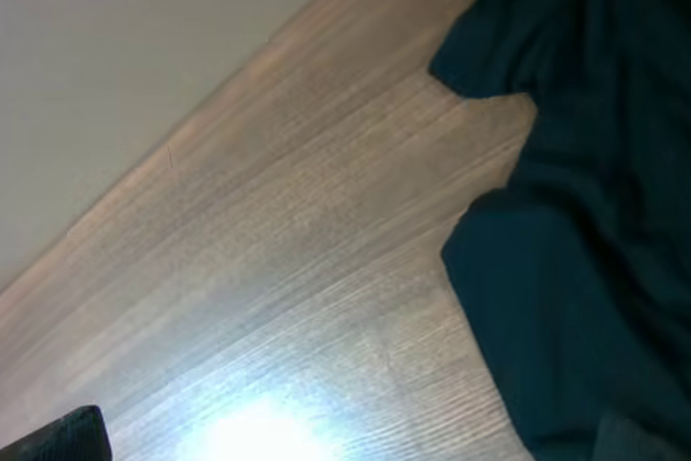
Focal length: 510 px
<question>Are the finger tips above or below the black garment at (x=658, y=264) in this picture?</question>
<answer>below</answer>
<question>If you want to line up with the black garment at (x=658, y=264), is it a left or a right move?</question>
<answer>right</answer>
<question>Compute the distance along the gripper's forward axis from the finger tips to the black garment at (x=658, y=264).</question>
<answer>~0.173 m</answer>
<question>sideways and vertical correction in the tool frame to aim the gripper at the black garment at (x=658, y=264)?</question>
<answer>0.158 m to the right, 0.050 m down</answer>
